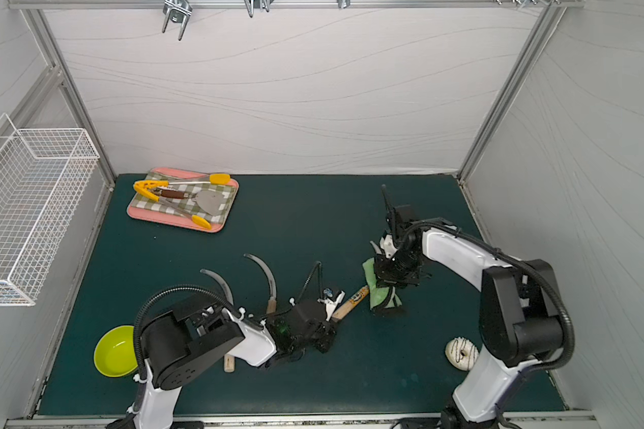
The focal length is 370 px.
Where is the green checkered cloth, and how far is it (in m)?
(175, 193), 1.165 m
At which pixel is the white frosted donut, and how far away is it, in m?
(459, 350), 0.847 m
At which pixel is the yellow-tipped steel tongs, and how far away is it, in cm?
(222, 179), 121.1 cm
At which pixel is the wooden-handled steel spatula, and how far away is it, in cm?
(211, 202), 115.2 cm
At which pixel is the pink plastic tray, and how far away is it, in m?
(200, 200), 1.145 m
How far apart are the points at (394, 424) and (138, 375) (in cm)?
54.6
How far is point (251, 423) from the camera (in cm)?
78.0
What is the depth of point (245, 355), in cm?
61.8
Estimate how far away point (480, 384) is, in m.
0.598
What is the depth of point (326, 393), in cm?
82.1
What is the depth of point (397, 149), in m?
1.226
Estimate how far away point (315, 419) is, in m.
0.783
